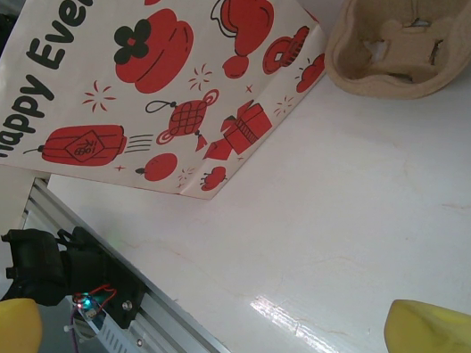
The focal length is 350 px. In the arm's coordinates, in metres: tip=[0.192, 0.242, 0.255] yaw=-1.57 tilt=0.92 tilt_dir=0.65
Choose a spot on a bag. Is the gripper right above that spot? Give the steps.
Bag: at (141, 83)
Where the gripper would land: (400, 287)
Offset right in the picture ≈ -0.113 m
Offset up in the picture ≈ 0.139 m
Picture right, in the arm's axes = (cos(yaw), sin(yaw)) = (cos(-1.57), sin(-1.57)) = (0.001, -1.000)
Picture up, in the arm's axes = (-sin(yaw), cos(yaw)) = (1.000, 0.001)
Move = offset right * picture right + offset up * picture up = -0.113 * (0.001, -1.000) + 0.139 * (1.000, 0.001) = (0.139, 0.113) m
New position = tip + move = (0.192, 0.242) + (0.139, 0.113) = (0.331, 0.355) m
Distance to move = sqrt(0.139^2 + 0.113^2) = 0.179 m
Lined up (within 0.02 m)? 0.179 >= 0.02, so no
